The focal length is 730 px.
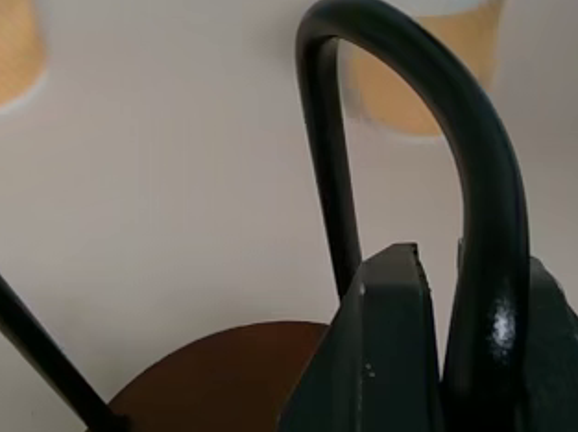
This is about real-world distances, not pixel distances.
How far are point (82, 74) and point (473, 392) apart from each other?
0.31 m

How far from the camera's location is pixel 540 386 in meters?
0.06

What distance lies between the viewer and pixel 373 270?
8.0 centimetres

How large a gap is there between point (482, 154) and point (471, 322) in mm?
17

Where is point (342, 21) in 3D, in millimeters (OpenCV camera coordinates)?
(7, -24, 90)

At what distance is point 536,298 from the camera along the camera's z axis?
0.07 meters

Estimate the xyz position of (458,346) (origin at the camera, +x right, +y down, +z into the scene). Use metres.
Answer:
(0.016, 0.012, 0.068)

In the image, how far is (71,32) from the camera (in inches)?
14.53

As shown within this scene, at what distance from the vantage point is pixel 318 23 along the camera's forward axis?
95 mm

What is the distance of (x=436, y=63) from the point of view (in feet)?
0.25

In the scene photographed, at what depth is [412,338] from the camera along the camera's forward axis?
0.229ft

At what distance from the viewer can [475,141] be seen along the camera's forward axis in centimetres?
7.3

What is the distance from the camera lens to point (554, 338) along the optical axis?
2.72 inches

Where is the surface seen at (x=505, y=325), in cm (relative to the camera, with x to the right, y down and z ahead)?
(2.0, 1.0, 6.6)
